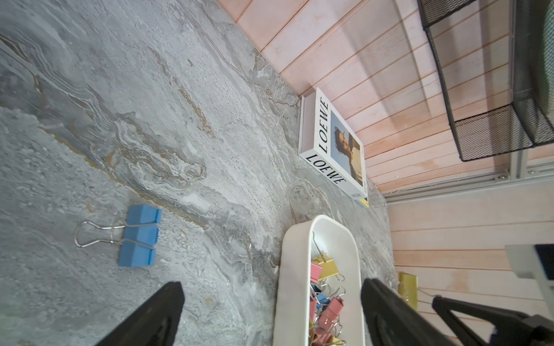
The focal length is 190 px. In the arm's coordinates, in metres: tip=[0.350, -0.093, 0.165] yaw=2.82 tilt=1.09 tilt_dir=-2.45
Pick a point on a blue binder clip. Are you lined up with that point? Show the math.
Blue binder clip: at (137, 254)
Going straight down, the gripper lands at: (164, 274)
Offset right in the picture ≈ -0.031 m
Offset up in the picture ≈ 0.017 m
Picture right, in the arm's axes = (cos(yaw), sin(yaw)) = (cos(2.82), sin(2.82)) = (-0.949, 0.316)
Picture up, in the arm's axes = (-sin(yaw), cos(yaw)) = (-0.316, -0.949)
Move = offset right * picture right + offset up * picture up = -0.031 * (-0.949, 0.316) + 0.017 * (-0.316, -0.949) = (0.024, -0.026) m
New position = tip + move = (0.350, -0.093) + (0.024, -0.026) = (0.374, -0.119) m
Distance to move = sqrt(0.024^2 + (-0.026)^2) = 0.035 m
Lined up (within 0.02 m)? 0.035 >= 0.02, so no
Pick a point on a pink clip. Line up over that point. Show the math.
Pink clip: at (331, 312)
Going straight down, the gripper lands at: (164, 274)
Offset right in the picture ≈ 0.263 m
Offset up in the picture ≈ -0.064 m
Picture right, in the arm's axes = (cos(yaw), sin(yaw)) = (cos(2.82), sin(2.82)) = (-0.949, 0.316)
Picture up, in the arm's axes = (-sin(yaw), cos(yaw)) = (-0.316, -0.949)
Move = offset right * picture right + offset up * picture up = 0.263 * (-0.949, 0.316) + (-0.064) * (-0.316, -0.949) = (-0.229, 0.144) m
New position = tip + move = (0.350, -0.093) + (-0.229, 0.144) = (0.121, 0.051) m
Distance to move = sqrt((-0.229)^2 + 0.144^2) = 0.271 m
Lined up before the move (within 0.02 m)? 0.271 >= 0.02, so no
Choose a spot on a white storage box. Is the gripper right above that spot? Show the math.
White storage box: at (333, 236)
Going straight down, the gripper lands at: (164, 274)
Offset right in the picture ≈ 0.272 m
Offset up in the picture ≈ 0.052 m
Picture right, in the arm's axes = (cos(yaw), sin(yaw)) = (cos(2.82), sin(2.82)) = (-0.949, 0.316)
Picture up, in the arm's axes = (-sin(yaw), cos(yaw)) = (-0.316, -0.949)
Move = offset right * picture right + offset up * picture up = 0.272 * (-0.949, 0.316) + 0.052 * (-0.316, -0.949) = (-0.275, 0.037) m
New position = tip + move = (0.350, -0.093) + (-0.275, 0.037) = (0.075, -0.056) m
Distance to move = sqrt((-0.275)^2 + 0.037^2) = 0.277 m
Lined up (within 0.02 m)? 0.277 >= 0.02, so no
